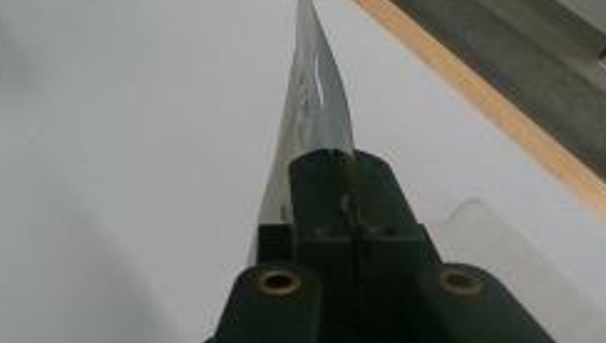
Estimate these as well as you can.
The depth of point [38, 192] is 16in.
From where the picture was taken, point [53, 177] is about 16in away.
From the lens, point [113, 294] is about 14in away.
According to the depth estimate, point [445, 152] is 19in from the camera.
